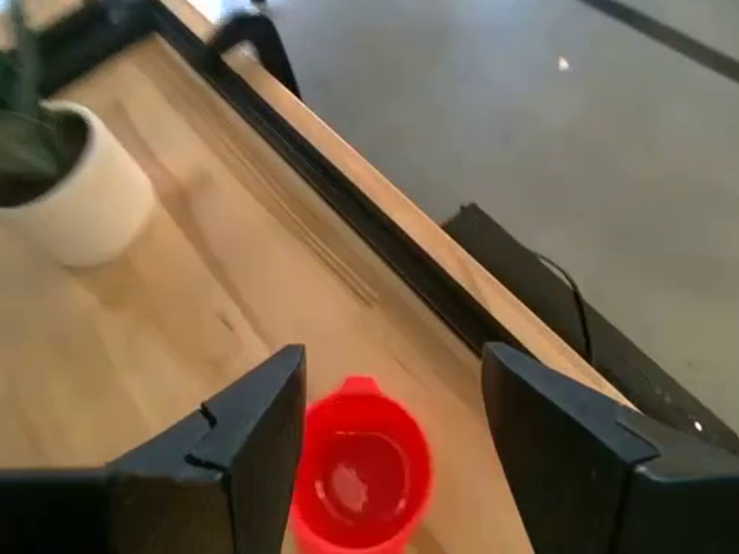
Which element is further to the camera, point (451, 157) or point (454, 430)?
point (451, 157)

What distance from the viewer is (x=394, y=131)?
154.3 cm

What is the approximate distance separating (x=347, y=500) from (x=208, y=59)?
37.6 centimetres

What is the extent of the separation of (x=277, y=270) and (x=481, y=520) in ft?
0.657

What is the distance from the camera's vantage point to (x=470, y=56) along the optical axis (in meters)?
1.634

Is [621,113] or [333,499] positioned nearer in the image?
[333,499]

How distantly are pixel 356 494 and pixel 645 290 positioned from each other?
45.28 inches

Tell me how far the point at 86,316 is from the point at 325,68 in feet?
5.063

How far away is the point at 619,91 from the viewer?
4.871ft

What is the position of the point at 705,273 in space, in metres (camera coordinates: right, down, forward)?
(0.799, -0.009, 1.204)

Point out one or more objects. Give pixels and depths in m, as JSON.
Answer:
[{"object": "red cup", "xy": [362, 468], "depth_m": 0.279}, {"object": "white pot", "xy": [83, 191], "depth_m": 0.323}]

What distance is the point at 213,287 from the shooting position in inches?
13.75

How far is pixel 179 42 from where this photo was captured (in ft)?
1.517

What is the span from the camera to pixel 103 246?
1.180ft

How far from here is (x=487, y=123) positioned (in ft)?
4.927

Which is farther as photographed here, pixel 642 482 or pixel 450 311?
pixel 450 311

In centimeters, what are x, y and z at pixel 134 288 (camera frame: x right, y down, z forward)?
(-17.2, 0.8, 35.8)

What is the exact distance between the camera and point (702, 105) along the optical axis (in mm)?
1423
